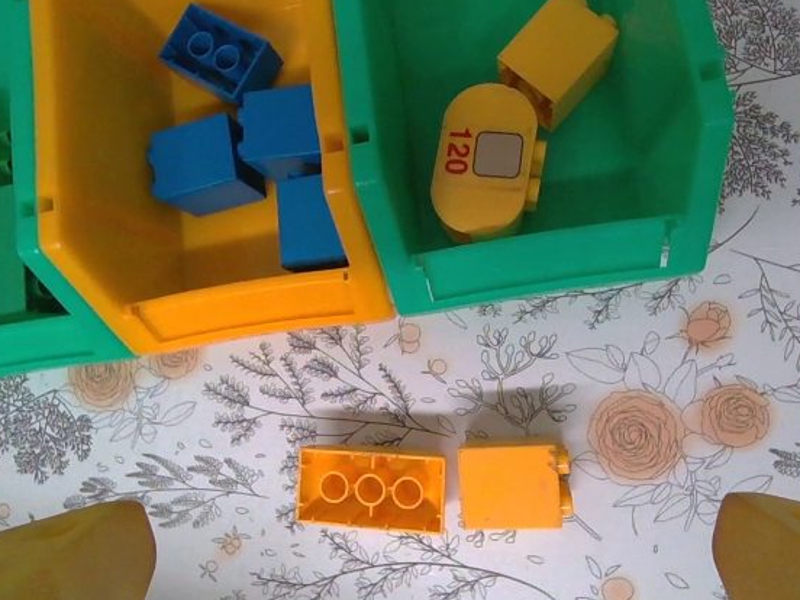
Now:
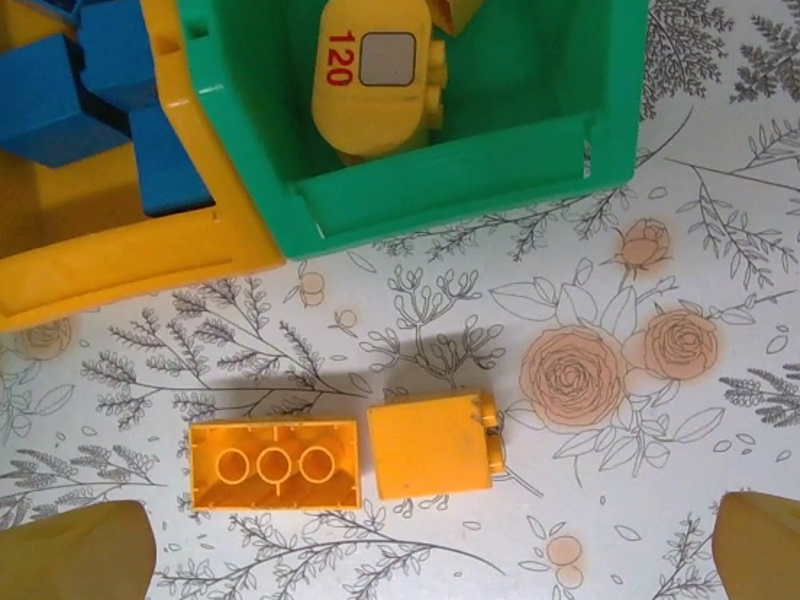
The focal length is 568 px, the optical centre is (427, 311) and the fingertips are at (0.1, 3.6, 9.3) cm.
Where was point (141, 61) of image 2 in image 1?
[290, 140]
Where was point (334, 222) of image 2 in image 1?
[443, 289]
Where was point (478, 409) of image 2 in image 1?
[554, 458]
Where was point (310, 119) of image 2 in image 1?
[428, 199]
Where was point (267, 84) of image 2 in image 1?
[398, 171]
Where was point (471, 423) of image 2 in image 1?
[547, 470]
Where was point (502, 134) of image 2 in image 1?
[594, 228]
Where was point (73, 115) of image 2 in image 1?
[229, 180]
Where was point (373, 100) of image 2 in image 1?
[483, 188]
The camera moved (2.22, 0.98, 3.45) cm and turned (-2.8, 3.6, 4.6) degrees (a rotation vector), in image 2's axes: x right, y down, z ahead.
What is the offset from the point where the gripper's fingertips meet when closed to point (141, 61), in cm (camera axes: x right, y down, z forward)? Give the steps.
Same point in image 1: (290, 140)
Lens distortion: small
Corrected for the turn = (290, 140) rotated by (2.8, -3.6, -4.6) degrees = (234, 119)
Disparity in x = 234 - 141 = 93 px
Pixels from centre = 234 - 427 = -193 px
Depth = (focal length * move right - pixels from centre * move ahead) / disparity = (568 * 2.22 - (-193) * 3.45) / 93 = (1260.96 - (-665.85)) / 93 = 1926.81 / 93 = 20.7 cm
Right of the camera ≈ -10.5 cm
Down from the camera ≈ -9.3 cm
From the fingertips = (right, down, depth) - fingertips = (-10.5, -9.3, 20.7) - (0.1, 3.6, 9.3) = (-10.6, -12.9, 11.4) cm
Is that point where the fingertips would close? no
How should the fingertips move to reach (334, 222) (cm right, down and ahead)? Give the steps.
Same point in image 1: (443, 289)
Lens distortion: small
Corrected for the turn = (443, 289) rotated by (2.8, -3.6, -4.6) degrees = (404, 261)
Disparity in x = 404 - 334 = 70 px
Pixels from centre = 404 - 427 = -23 px
Depth = (focal length * move right - pixels from centre * move ahead) / disparity = (568 * 2.22 - (-23) * 3.45) / 70 = (1260.96 - (-79.35)) / 70 = 1340.31 / 70 = 19.1 cm
Right of the camera = (x - centre x) * depth / focal length = (334 - 427) * 19.1 / 568 = -3.1 cm
Down from the camera = (y - centre y) * depth / focal length = (222 - 311) * 19.1 / 568 = -3.0 cm
From the fingertips = (right, down, depth) - fingertips = (-3.1, -3.0, 19.1) - (0.1, 3.6, 9.3) = (-3.2, -6.6, 9.8) cm
Is that point where the fingertips would close? no
